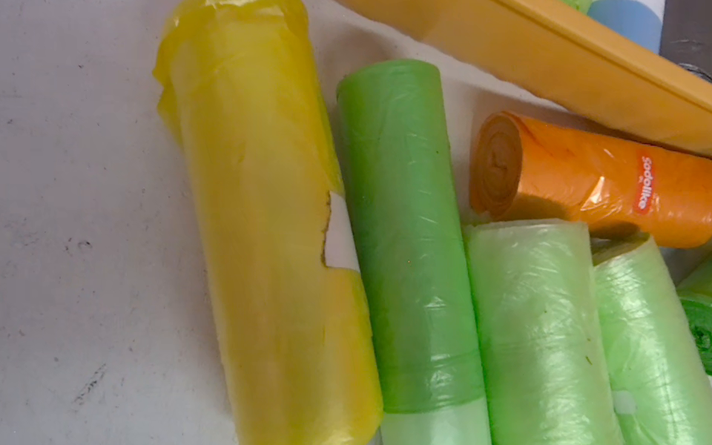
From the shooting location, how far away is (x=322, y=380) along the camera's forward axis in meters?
0.151

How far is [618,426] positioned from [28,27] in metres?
0.252

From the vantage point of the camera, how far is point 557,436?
172 millimetres

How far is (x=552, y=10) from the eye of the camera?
6.47 inches

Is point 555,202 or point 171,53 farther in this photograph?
point 555,202

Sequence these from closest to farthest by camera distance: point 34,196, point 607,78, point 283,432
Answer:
point 283,432
point 34,196
point 607,78

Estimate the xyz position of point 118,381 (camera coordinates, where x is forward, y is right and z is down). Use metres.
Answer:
(0.172, -0.079, 0.050)

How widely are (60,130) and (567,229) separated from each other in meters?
0.182

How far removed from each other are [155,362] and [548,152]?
0.163 meters

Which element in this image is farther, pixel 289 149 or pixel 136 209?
pixel 136 209

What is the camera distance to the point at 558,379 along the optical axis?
6.81 inches

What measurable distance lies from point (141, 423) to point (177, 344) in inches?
1.05

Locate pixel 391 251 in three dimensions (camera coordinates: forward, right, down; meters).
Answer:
(0.178, 0.014, 0.010)

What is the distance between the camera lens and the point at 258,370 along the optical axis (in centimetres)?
15.1

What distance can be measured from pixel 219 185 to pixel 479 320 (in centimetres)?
10.3

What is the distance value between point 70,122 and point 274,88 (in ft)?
0.251

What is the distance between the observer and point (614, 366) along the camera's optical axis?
19.9 centimetres

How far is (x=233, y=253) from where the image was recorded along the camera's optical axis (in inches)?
6.11

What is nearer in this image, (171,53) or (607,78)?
(171,53)

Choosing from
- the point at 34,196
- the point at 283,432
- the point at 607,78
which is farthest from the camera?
the point at 607,78

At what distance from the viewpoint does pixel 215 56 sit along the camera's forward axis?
158 millimetres

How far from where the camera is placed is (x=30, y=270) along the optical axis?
169mm

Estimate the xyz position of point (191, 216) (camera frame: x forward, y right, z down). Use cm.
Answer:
(18.8, -6.0, -0.2)
